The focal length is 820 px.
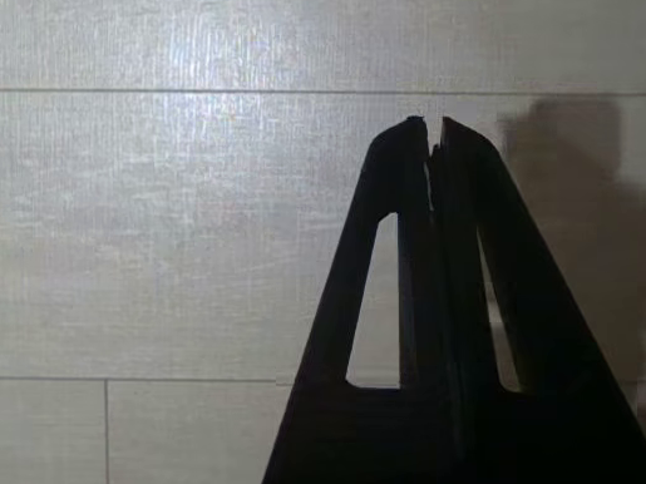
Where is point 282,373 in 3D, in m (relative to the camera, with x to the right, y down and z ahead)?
(-0.027, 0.088, 0.565)

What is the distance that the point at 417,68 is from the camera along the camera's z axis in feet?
1.734

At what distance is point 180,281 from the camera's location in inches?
21.96

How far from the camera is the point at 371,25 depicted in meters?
0.525

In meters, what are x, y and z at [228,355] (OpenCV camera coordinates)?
(-0.063, 0.076, 0.565)

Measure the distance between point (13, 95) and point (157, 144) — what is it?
0.330 feet

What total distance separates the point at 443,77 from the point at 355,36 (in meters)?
0.064

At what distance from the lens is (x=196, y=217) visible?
55.0 centimetres

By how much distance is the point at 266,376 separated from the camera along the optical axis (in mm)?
567

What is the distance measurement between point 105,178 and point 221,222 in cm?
8.2

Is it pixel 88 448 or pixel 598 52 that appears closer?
pixel 598 52

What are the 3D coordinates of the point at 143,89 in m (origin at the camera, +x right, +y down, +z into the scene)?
(-0.118, -0.102, 0.538)

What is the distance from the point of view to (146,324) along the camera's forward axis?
0.564 meters

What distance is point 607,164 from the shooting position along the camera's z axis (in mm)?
534

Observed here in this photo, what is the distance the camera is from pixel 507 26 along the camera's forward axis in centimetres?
52.1

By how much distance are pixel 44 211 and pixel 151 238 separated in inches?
2.90

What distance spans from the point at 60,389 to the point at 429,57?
0.337m

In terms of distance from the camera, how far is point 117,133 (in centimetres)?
54.3

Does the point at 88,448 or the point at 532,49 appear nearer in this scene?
the point at 532,49

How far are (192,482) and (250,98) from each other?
0.879ft

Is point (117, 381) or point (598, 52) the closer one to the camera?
point (598, 52)
